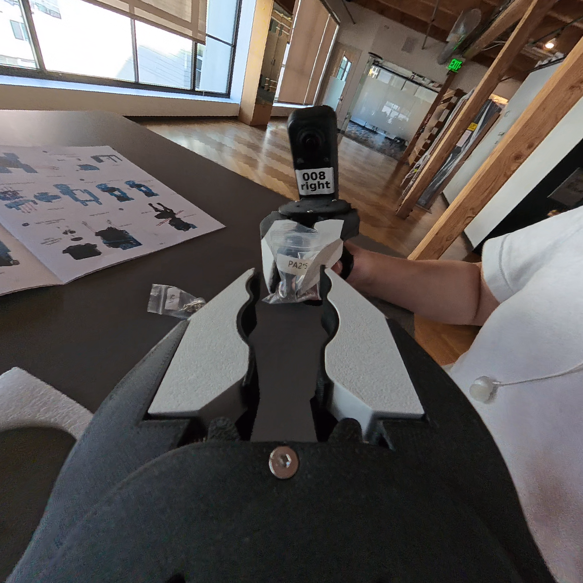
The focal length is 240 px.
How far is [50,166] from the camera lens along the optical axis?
0.341 meters

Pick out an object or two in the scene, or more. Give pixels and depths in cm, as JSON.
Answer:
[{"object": "open instruction booklet", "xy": [94, 214], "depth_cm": 30.2}, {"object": "dark table", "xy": [94, 331], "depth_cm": 20.4}]

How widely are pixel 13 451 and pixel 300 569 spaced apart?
0.198 m

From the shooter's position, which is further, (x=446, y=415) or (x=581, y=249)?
(x=581, y=249)

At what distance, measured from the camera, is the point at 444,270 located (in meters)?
0.346

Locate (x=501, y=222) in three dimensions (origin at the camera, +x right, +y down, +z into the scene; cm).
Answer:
(334.2, -110.4, 389.3)

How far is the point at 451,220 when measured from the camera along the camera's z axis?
2.062 m

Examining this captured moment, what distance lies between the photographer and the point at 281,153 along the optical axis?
4.735 m

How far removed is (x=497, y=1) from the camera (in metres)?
4.172

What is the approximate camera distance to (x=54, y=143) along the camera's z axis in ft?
1.279

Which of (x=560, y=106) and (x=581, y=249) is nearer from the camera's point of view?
(x=581, y=249)

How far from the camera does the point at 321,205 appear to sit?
0.252 meters

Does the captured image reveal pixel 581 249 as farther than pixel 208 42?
No

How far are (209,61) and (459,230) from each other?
209.10 inches

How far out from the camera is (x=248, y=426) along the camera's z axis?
189 millimetres

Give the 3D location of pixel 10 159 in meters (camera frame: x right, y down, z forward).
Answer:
(-0.371, -0.174, 0.323)

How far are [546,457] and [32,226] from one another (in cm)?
47.6

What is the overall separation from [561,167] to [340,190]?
2983 mm
